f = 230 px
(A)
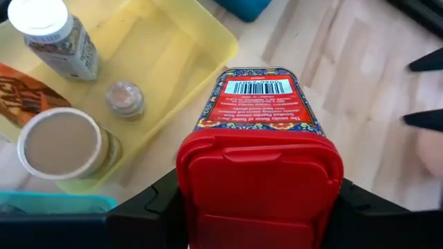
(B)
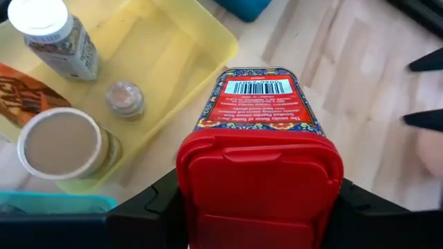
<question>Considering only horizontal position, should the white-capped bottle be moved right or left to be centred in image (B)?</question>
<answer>Right.</answer>
